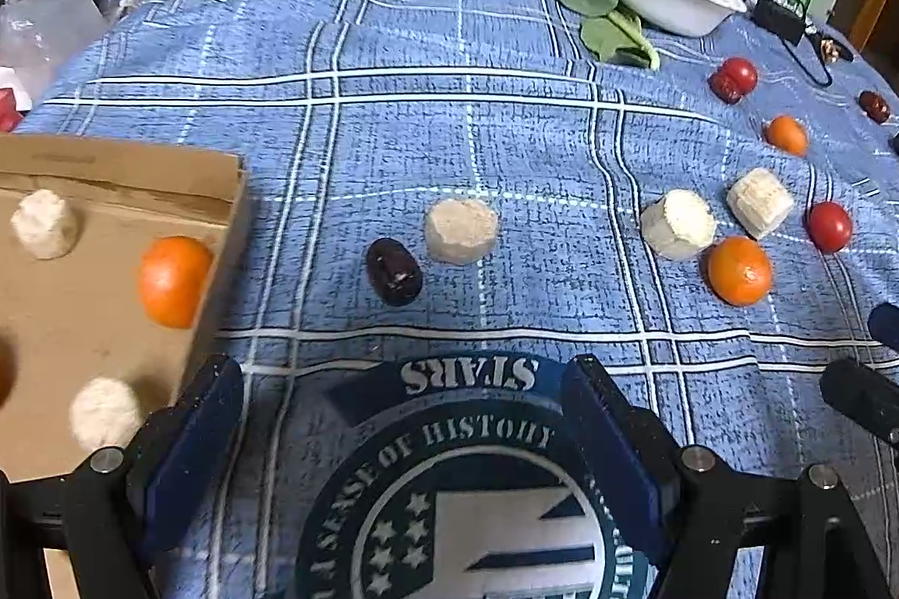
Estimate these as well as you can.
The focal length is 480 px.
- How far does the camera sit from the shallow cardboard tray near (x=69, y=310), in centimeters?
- Somewhere near 16.5 cm.
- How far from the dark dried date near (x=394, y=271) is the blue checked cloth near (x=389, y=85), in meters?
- Just about 0.122 m.
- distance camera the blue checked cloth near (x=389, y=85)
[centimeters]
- The depth is 25.6 cm.
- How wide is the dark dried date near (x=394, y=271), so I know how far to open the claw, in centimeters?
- 1.9 cm
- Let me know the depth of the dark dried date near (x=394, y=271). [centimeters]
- Depth: 17.9 cm.
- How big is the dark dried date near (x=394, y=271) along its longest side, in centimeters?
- I'd guess 2.7 cm.
